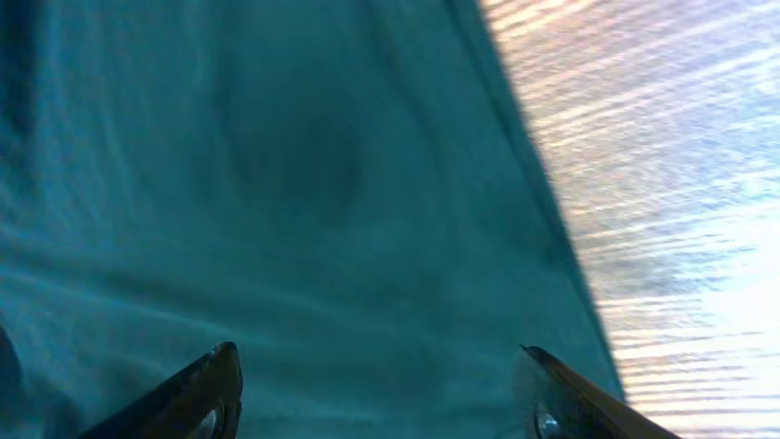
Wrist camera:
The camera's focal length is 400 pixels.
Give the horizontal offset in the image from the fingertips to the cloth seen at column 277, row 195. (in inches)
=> 2 inches left
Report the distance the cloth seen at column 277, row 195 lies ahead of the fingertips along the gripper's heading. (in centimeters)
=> 10 centimeters
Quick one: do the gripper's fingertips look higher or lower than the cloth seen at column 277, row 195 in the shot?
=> lower
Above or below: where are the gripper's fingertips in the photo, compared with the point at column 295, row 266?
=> below
